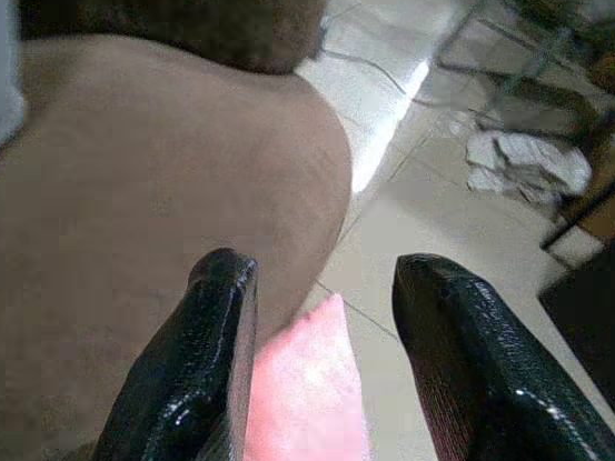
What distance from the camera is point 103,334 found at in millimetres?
356

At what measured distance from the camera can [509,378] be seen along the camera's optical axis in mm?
60

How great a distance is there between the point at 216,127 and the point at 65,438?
35.2 cm

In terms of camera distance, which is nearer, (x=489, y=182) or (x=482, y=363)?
(x=482, y=363)

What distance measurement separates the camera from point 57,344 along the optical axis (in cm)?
33.9

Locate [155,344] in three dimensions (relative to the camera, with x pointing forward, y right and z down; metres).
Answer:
(0.067, -0.023, 0.017)

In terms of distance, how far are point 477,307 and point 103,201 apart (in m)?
0.404

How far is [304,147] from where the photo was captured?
58.2cm

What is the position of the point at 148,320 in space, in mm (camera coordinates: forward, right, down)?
(377, -135, 76)

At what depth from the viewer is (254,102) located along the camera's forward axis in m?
0.606

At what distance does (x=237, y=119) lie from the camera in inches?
22.11

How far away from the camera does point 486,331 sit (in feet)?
0.215

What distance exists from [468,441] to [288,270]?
41.6cm

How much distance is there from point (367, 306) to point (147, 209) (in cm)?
60.5

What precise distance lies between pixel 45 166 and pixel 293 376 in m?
0.318

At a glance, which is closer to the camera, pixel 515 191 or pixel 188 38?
pixel 188 38

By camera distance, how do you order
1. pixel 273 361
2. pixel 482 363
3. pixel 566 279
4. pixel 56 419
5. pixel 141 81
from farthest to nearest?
1. pixel 566 279
2. pixel 141 81
3. pixel 273 361
4. pixel 56 419
5. pixel 482 363

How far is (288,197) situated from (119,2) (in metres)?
0.388

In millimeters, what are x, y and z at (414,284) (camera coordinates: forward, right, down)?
(91, 21, 11)

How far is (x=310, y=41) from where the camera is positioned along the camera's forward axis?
0.682 metres

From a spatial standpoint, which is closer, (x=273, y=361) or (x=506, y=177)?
(x=273, y=361)

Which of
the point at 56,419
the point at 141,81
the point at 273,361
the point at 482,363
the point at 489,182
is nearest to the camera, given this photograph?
the point at 482,363

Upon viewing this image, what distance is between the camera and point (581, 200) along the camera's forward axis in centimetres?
128.2
